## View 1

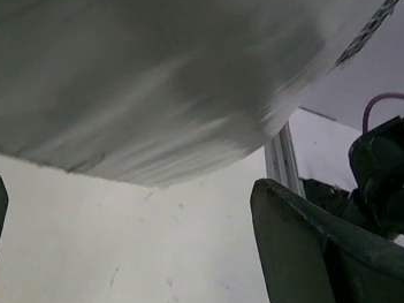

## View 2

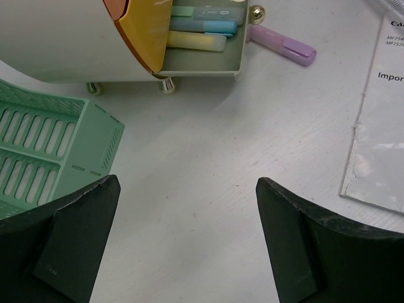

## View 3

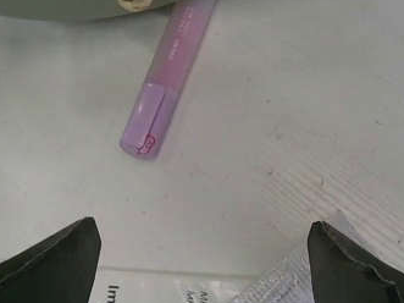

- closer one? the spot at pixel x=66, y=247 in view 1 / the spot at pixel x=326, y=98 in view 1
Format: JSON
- {"result": "spot at pixel x=66, y=247 in view 1"}
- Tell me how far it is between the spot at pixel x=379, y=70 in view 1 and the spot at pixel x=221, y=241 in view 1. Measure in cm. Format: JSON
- {"result_cm": 42.5}
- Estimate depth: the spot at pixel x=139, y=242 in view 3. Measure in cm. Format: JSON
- {"result_cm": 29.3}
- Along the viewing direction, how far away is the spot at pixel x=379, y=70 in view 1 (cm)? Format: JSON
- {"result_cm": 72.7}
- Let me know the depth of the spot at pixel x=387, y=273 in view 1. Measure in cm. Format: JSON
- {"result_cm": 7.6}
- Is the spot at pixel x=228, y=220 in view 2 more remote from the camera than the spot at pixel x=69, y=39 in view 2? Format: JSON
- {"result": true}
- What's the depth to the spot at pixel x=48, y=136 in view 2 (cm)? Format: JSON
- {"result_cm": 40.0}
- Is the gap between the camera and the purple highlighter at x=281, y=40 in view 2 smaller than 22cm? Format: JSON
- {"result": false}
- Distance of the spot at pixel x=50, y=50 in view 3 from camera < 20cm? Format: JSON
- {"result": false}
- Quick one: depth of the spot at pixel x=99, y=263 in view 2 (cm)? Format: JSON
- {"result_cm": 12.2}
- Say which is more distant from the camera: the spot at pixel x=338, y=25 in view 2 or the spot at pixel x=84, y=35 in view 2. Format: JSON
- {"result": "spot at pixel x=338, y=25 in view 2"}
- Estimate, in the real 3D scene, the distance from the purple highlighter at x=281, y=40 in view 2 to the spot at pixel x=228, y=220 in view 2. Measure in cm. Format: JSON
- {"result_cm": 25.3}
